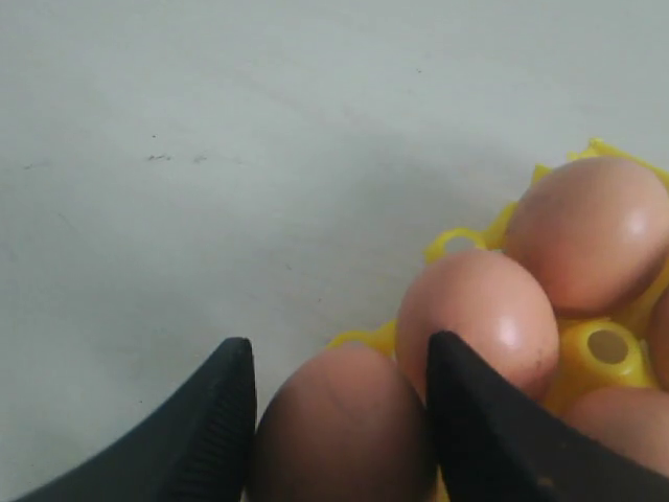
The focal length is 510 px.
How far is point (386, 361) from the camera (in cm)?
10.1
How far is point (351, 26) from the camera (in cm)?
30.2
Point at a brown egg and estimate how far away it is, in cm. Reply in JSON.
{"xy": [589, 229], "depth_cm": 13.0}
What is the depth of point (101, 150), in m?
0.28
